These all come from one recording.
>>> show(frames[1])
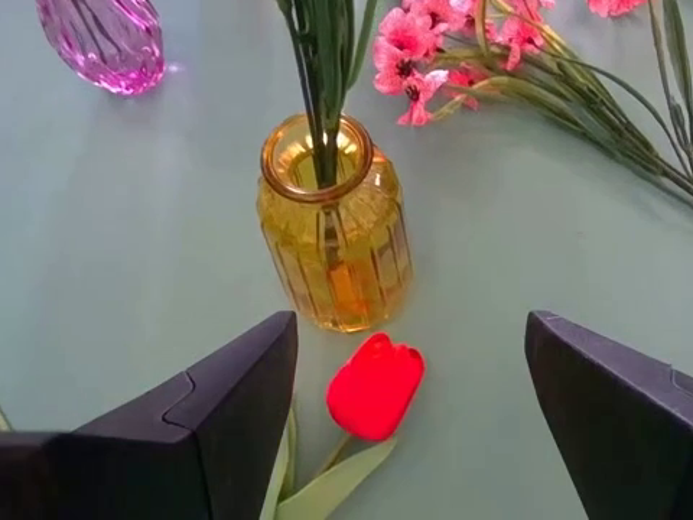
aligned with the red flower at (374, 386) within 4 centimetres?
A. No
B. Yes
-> A
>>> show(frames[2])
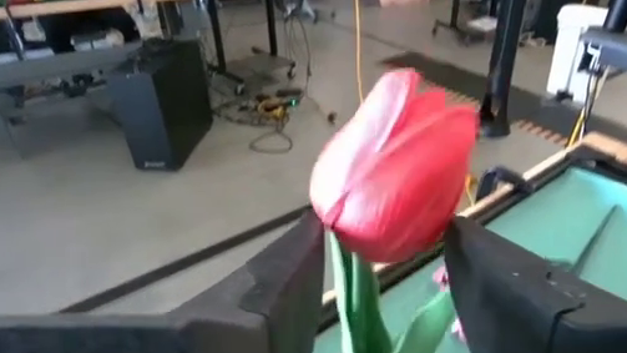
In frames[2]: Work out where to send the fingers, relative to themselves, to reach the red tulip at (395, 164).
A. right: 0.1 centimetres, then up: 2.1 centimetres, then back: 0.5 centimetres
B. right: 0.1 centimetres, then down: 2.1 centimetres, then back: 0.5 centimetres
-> A
